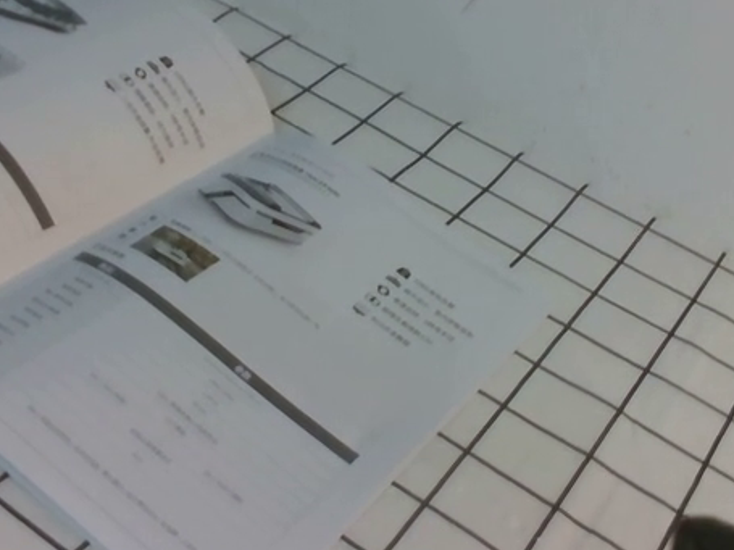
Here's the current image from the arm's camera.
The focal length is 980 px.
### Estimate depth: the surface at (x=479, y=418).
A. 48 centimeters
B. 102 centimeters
A

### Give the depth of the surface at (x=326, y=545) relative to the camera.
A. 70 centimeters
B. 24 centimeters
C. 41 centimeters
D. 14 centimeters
C

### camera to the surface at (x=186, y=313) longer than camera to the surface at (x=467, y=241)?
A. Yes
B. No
B

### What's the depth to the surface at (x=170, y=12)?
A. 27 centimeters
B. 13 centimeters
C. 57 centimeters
C

